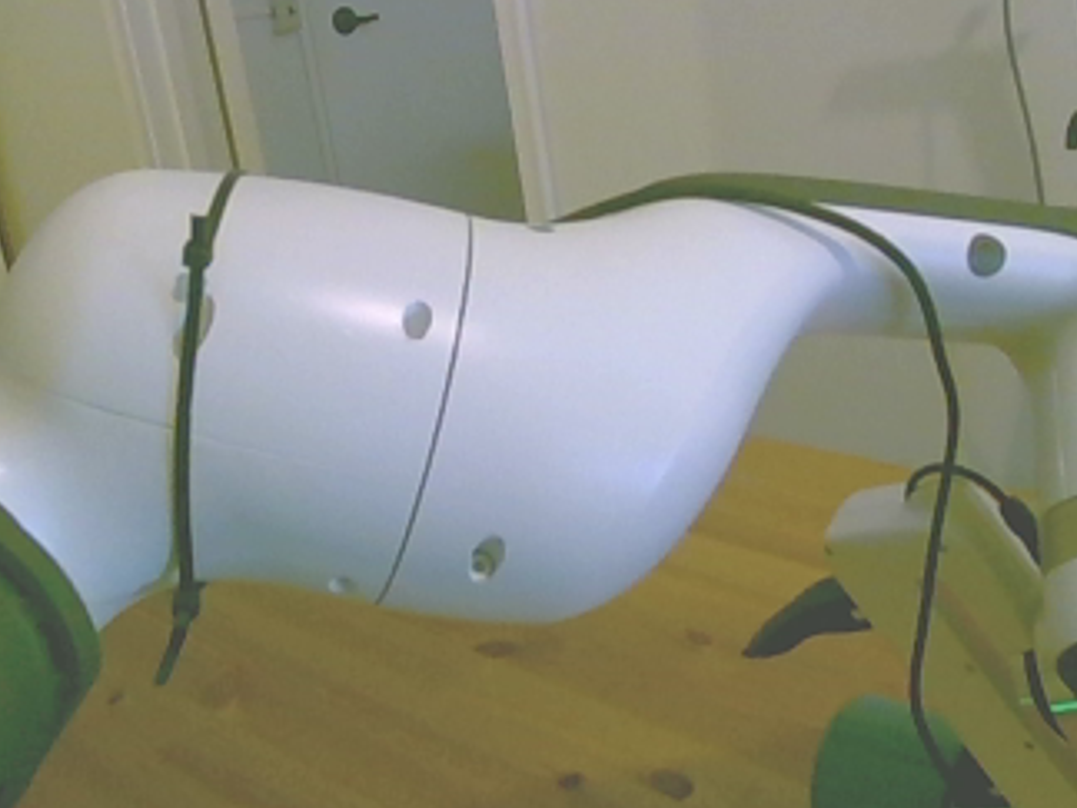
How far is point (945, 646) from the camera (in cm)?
56.2
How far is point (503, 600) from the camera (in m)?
0.337
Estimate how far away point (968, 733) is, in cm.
58.0
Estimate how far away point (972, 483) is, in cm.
52.9
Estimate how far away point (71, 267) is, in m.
0.310
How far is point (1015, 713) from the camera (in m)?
0.558
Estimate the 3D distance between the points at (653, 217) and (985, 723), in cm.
32.6
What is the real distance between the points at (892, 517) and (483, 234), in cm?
27.9
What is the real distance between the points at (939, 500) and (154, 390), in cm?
34.7
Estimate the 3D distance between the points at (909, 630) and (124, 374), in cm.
38.5
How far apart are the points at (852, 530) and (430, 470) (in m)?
0.287
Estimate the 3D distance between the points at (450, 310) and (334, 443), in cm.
4.2
